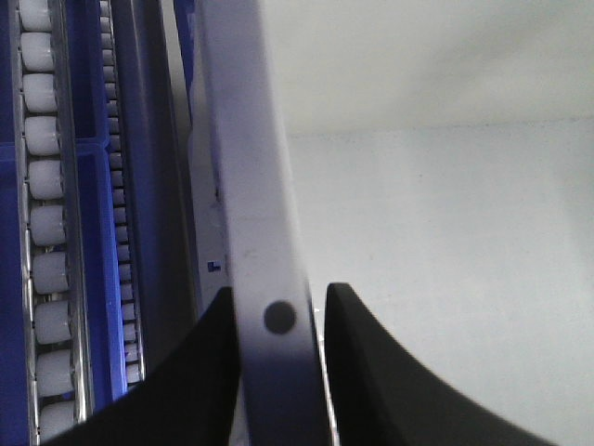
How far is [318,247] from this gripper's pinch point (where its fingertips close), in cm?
19.8

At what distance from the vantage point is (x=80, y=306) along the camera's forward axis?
1.096ft

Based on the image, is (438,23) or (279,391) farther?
(438,23)

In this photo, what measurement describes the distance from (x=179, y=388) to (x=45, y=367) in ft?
0.99

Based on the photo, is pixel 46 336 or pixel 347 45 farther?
pixel 46 336

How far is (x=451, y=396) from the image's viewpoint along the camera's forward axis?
7.1cm

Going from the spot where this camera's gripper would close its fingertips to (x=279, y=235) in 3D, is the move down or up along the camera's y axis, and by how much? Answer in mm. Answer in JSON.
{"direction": "up", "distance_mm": 23}

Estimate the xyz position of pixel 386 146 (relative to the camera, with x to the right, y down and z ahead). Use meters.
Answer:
(0.075, -0.041, 0.340)

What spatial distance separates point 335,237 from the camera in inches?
12.61

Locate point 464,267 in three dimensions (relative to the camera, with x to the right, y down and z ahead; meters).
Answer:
(0.130, 0.048, 0.333)

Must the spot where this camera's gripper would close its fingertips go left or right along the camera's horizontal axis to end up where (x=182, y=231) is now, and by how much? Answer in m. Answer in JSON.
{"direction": "left", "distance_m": 0.071}

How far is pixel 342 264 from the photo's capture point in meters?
0.32

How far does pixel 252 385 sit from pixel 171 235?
23.1cm

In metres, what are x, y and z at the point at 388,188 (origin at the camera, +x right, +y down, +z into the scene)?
(0.075, -0.010, 0.334)

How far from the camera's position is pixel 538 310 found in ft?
1.10

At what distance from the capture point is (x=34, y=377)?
314mm

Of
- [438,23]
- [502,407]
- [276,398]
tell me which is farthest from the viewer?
[502,407]

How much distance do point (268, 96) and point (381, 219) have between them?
24.3cm

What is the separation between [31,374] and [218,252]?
0.512ft

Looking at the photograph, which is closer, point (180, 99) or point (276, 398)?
point (276, 398)

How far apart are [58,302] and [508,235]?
1.101 ft

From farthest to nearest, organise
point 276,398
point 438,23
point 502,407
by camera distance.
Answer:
point 502,407 > point 438,23 > point 276,398

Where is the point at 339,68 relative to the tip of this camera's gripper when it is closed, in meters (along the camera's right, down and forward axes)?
(0.029, -0.102, 0.128)

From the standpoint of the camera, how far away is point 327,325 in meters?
0.11

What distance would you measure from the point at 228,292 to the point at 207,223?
0.20 meters

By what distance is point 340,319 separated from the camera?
9.8 centimetres

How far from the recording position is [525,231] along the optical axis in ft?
1.15
